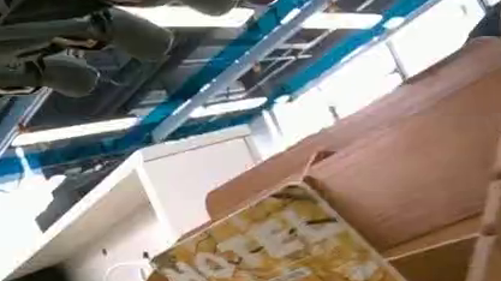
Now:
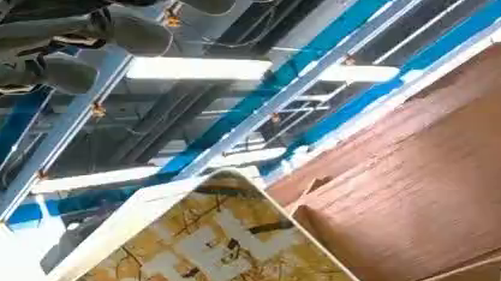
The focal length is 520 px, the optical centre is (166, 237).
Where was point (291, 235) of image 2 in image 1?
[336, 226]
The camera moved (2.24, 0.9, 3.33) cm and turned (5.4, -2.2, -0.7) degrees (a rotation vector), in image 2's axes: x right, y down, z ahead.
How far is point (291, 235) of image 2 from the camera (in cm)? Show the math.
In image 1: (336, 226)
Lens distortion: small
Without the rotation = (336, 226) rotated by (-5.4, 2.2, 0.7) degrees = (359, 278)
Parallax in x = 359 − 291 = 68 px
Pixels from centre = 359 − 166 = 193 px
Depth = (focal length × move right − pixels from centre × move ahead) / parallax = (520 × 2.24 − 193 × 3.33) / 68 = (1164.8 − 642.69) / 68 = 522.11 / 68 = 7.7 cm
